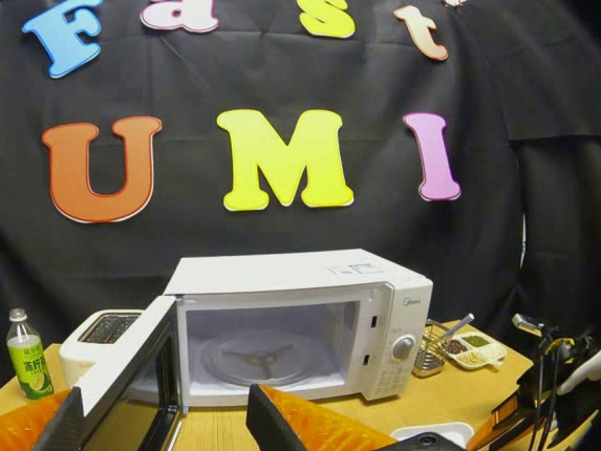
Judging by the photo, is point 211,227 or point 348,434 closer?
point 348,434

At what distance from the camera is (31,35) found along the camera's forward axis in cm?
57.1

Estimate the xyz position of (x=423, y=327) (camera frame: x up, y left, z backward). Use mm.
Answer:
(-167, -203, -479)

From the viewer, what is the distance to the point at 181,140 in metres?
0.736

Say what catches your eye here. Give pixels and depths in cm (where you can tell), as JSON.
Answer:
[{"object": "microwave door", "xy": [129, 429], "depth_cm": 21.4}, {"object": "white microwave oven", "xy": [302, 324], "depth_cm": 63.1}, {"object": "white toaster", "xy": [103, 340]}, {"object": "green-labelled bottle", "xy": [26, 368], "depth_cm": 33.5}]

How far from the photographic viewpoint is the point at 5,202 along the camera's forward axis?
55.3 cm

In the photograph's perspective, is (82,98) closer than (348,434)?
No

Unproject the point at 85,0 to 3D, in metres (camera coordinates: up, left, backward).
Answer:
(0.778, 0.518, -0.619)

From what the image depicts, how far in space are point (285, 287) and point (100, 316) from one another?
1.045ft

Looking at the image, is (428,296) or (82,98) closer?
(428,296)

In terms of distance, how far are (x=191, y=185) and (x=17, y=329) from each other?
1.703 feet

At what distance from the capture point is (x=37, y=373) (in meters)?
0.346

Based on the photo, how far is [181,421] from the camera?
1.302ft

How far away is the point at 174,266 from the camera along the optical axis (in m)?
0.722

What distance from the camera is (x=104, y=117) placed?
667 mm

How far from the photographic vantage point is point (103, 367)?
0.663 ft

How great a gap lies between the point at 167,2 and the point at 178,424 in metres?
1.124

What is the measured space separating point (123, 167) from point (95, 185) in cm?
8.1
